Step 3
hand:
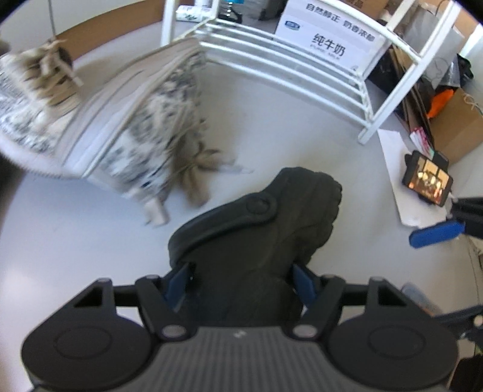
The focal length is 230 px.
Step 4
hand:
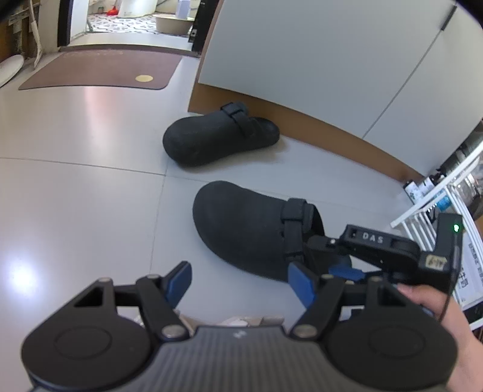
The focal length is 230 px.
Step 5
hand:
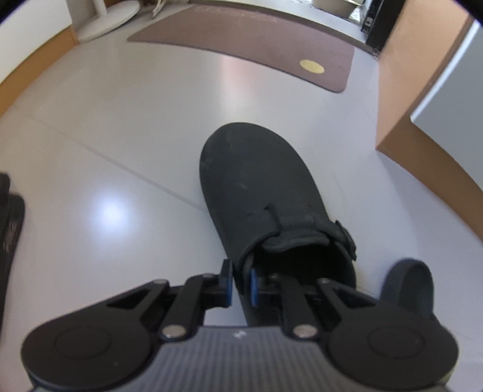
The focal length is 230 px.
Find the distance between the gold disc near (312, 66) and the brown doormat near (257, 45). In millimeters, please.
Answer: 139 millimetres
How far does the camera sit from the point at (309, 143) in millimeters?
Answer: 308 millimetres
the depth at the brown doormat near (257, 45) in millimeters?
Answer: 414 millimetres
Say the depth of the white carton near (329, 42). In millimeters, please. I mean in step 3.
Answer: 429 millimetres
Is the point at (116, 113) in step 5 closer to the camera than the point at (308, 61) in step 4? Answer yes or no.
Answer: yes
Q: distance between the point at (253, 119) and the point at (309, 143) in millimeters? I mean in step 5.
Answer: 90 millimetres
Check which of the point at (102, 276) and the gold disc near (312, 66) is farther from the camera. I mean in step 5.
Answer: the gold disc near (312, 66)
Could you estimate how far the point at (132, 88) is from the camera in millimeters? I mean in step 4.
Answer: 517 millimetres
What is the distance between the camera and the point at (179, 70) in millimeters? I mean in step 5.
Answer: 359 millimetres
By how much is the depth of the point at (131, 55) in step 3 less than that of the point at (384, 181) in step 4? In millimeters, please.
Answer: 356 millimetres
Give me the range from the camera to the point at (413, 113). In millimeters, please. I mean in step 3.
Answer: 453 millimetres
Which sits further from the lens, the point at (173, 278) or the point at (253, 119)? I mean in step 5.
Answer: the point at (253, 119)
